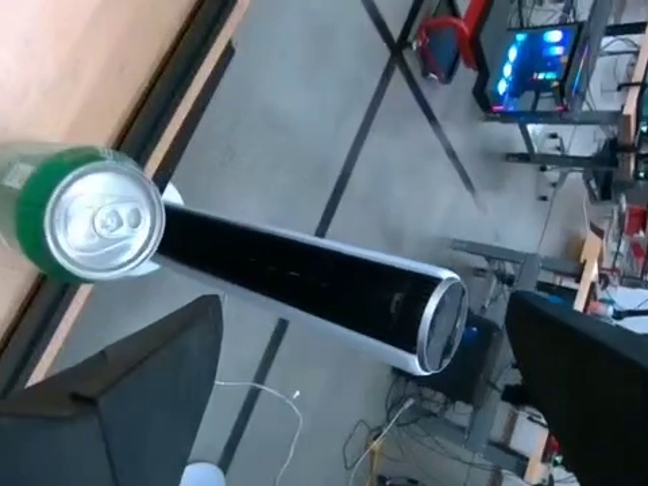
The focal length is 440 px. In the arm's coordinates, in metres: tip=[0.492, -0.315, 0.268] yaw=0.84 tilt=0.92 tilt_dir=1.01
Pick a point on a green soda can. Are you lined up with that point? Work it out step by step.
Green soda can: at (61, 200)
Spot straight below the gripper: (83, 239)
Offset right in the image ≈ -0.007 m
Offset up in the image ≈ 0.019 m
Image right, in the arm's axes = (cos(yaw), sin(yaw)) = (cos(0.84), sin(0.84)) = (0.667, 0.745)
Image up, in the arm's axes = (-sin(yaw), cos(yaw)) = (-0.745, 0.667)
Move = offset right × image right + offset up × image up = -0.007 × (0.667, 0.745) + 0.019 × (-0.745, 0.667) = (-0.019, 0.007) m
New position = tip + move = (0.492, -0.315) + (-0.019, 0.007) = (0.473, -0.308) m
Distance to move = √((-0.019)² + 0.007²) = 0.02025 m
Lined up (within 0.02 m)? 0.02025 ≥ 0.02, so no
